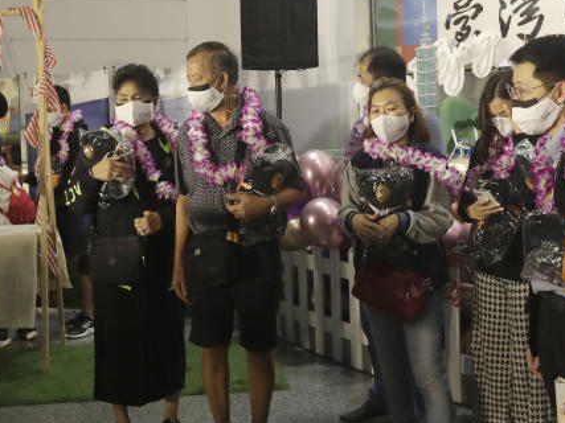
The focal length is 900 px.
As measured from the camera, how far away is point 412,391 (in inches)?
132

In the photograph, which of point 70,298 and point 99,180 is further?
point 70,298

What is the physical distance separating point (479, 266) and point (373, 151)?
1.75 feet

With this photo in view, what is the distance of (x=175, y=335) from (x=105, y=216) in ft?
1.89

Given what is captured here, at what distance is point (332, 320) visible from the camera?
492 centimetres

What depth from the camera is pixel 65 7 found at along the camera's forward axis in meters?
7.04

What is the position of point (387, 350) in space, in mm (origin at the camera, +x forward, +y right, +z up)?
(3233, 374, -501)

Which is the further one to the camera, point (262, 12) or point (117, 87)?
point (262, 12)

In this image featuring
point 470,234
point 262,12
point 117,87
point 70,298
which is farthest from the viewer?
point 70,298

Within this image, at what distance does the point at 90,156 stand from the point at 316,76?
3.12m

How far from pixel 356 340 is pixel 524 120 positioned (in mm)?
2470

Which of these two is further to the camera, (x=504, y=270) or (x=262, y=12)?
(x=262, y=12)

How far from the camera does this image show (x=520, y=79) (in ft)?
8.06

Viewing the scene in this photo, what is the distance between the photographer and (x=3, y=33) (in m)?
6.84

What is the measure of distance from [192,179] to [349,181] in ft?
1.90

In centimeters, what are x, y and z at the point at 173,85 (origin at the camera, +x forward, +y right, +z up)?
(658, -80, 93)

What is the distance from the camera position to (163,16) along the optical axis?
7.45 m

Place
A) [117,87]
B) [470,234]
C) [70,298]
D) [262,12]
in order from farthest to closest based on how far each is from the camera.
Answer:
[70,298]
[262,12]
[117,87]
[470,234]

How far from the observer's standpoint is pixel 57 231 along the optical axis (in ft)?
18.3

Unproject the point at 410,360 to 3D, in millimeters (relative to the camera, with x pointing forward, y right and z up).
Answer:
(3139, 446, -518)

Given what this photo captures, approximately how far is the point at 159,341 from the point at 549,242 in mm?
1759

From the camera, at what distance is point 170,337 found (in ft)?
11.9

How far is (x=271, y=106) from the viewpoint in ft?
22.3
